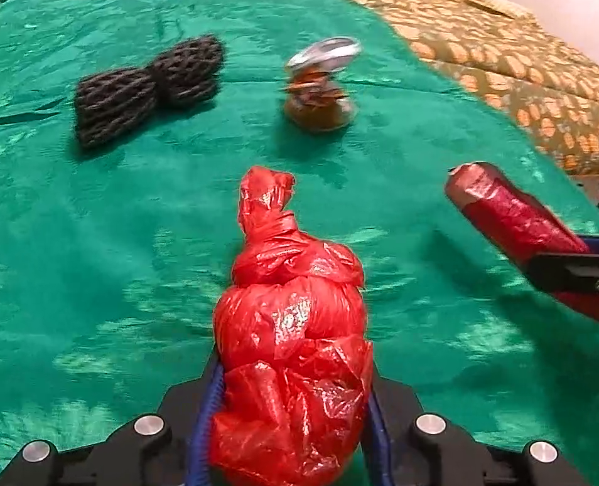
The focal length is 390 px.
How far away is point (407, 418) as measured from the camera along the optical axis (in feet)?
0.264

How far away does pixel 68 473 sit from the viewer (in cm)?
6.0

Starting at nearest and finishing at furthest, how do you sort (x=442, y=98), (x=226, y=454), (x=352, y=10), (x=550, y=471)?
(x=550, y=471) < (x=226, y=454) < (x=442, y=98) < (x=352, y=10)

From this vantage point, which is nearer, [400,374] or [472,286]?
[400,374]

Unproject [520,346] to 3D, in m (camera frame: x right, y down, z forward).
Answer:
(0.108, 0.049, 0.160)

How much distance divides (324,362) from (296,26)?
1.587 feet

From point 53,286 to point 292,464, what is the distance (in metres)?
0.135

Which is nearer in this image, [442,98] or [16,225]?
[16,225]

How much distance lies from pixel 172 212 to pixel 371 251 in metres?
0.103

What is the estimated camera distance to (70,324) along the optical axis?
138mm

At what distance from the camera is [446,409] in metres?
0.135

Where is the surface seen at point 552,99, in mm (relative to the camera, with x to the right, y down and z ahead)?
(491, -285, 594)

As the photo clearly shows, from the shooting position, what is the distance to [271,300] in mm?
105

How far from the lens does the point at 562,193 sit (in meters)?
0.266

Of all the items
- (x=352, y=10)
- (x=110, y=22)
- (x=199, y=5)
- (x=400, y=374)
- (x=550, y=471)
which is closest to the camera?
(x=550, y=471)

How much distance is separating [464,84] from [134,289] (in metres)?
0.568

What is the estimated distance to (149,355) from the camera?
135 mm

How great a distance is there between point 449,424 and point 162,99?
0.835ft

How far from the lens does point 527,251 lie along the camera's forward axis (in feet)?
0.521

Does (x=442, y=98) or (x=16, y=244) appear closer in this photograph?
(x=16, y=244)

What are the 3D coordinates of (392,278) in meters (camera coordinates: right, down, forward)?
(0.044, 0.017, 0.180)

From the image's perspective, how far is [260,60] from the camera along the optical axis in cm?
35.9

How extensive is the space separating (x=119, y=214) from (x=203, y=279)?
64mm
